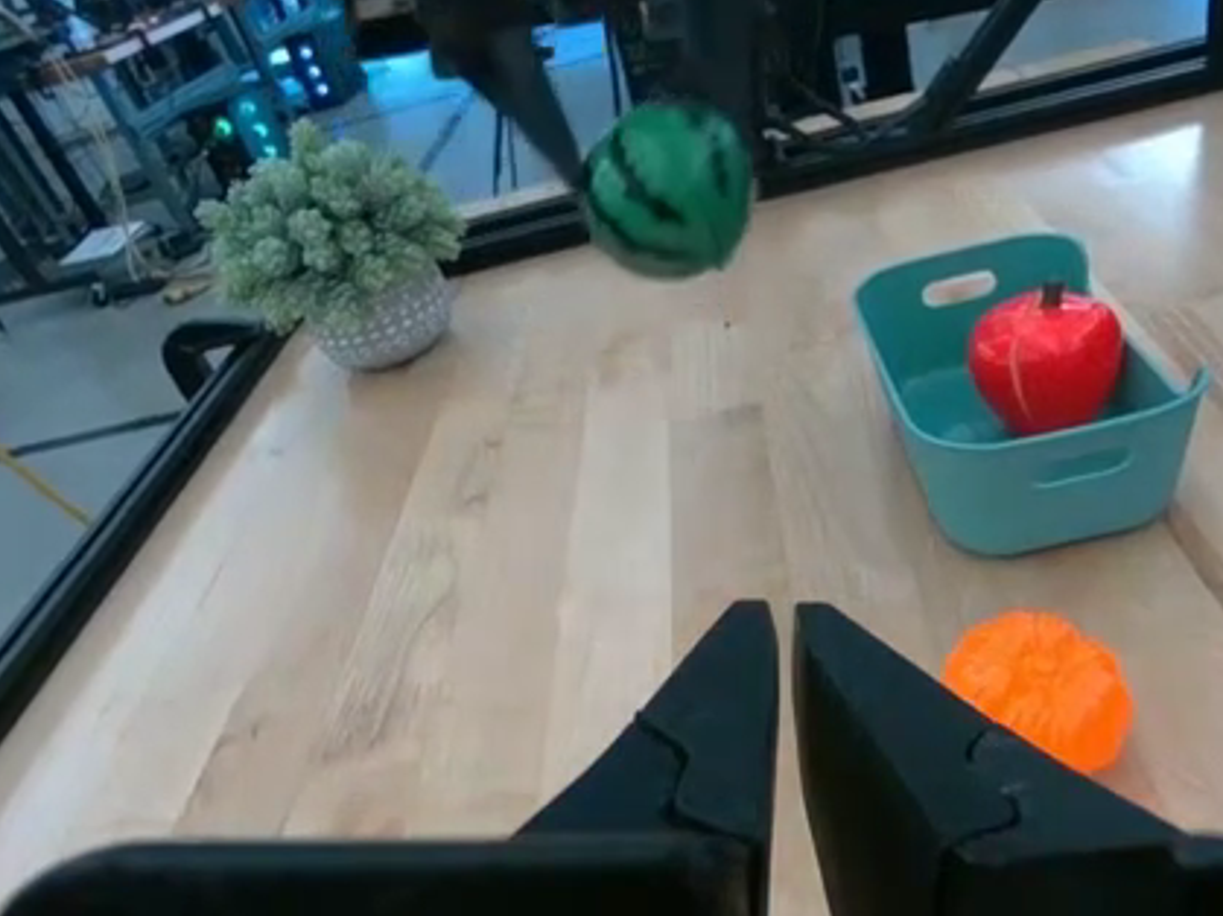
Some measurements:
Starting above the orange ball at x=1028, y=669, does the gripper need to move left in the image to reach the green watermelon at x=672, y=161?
yes
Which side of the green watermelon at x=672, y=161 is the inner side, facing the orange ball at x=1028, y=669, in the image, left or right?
right
